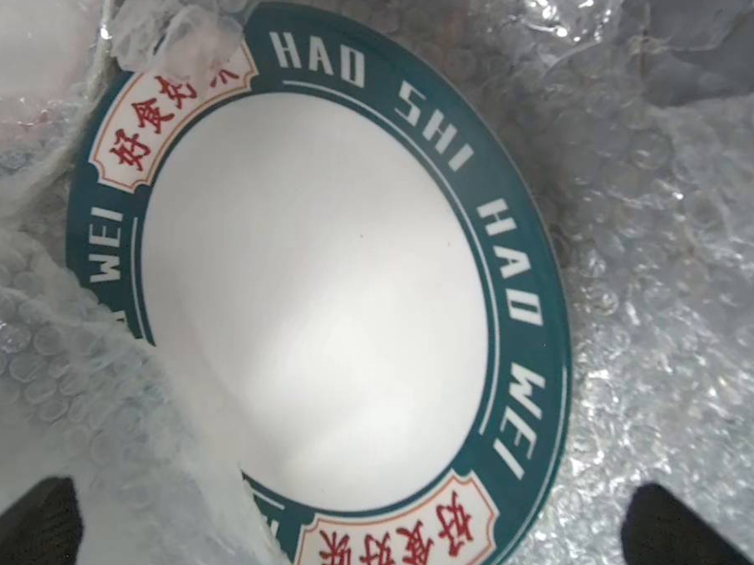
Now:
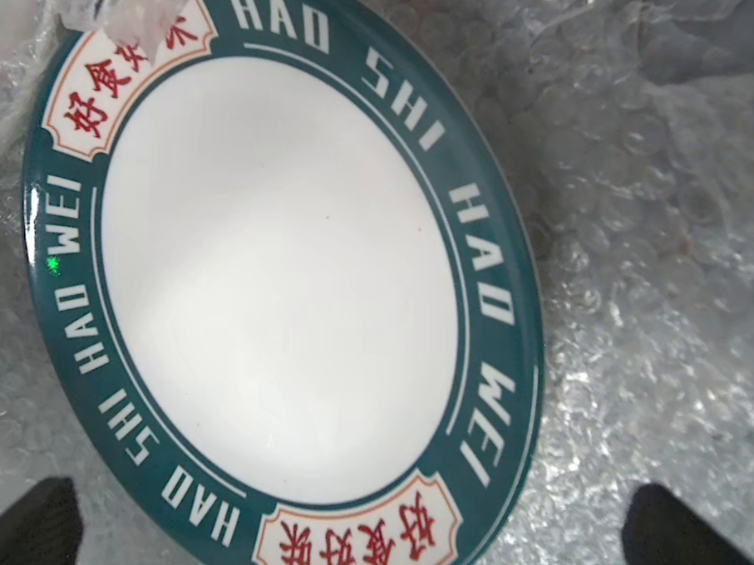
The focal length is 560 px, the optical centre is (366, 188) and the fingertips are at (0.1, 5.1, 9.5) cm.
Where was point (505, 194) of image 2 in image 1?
[531, 207]
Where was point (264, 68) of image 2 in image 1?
[302, 102]
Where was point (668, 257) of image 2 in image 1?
[677, 259]
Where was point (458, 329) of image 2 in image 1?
[488, 333]
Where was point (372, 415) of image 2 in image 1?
[408, 420]
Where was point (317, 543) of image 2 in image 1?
[356, 549]
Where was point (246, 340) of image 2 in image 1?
[284, 356]
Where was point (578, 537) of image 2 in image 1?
[605, 527]
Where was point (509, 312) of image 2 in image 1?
[537, 314]
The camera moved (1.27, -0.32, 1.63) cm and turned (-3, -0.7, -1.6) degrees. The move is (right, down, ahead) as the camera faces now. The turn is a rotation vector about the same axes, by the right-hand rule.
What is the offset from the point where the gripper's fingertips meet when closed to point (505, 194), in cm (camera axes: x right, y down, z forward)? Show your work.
Match in image 1: (531, 207)
Lens distortion: small
With the camera's turn undone = (531, 207) rotated by (3, 0.7, 1.6) degrees = (538, 182)
Disparity in x = 538 - 505 = 33 px
Pixels from centre = 538 - 366 = 172 px
Depth = (focal length × move right - pixels from centre × move ahead) / disparity = (560 × 1.27 - 172 × 1.63) / 33 = (711.2 - 280.36) / 33 = 430.84 / 33 = 13.1 cm
Right of the camera = (x - centre x) × depth / focal length = (505 - 366) × 13.1 / 560 = 3.3 cm
Down from the camera = (y - centre y) × depth / focal length = (194 - 188) × 13.1 / 560 = 0.1 cm
From the fingertips = (right, down, depth) - fingertips = (3.3, 0.1, 13.1) - (0.1, 5.1, 9.5) = (3.2, -5.0, 3.6) cm
Would closing now pinch that exact spot? no
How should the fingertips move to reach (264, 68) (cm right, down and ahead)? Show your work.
Match in image 1: (302, 102)
Lens distortion: small
With the camera's turn undone = (302, 102) rotated by (3, 0.7, 1.6) degrees = (311, 70)
Disparity in x = 311 - 264 = 47 px
Pixels from centre = 311 - 366 = -55 px
Depth = (focal length × move right - pixels from centre × move ahead) / disparity = (560 × 1.27 - (-55) × 1.63) / 47 = (711.2 - (-89.65)) / 47 = 800.85 / 47 = 17.0 cm
Right of the camera ≈ -3.1 cm
Down from the camera ≈ -3.4 cm
From the fingertips = (right, down, depth) - fingertips = (-3.1, -3.4, 17.0) - (0.1, 5.1, 9.5) = (-3.2, -8.5, 7.5) cm
Would closing now pinch that exact spot? no
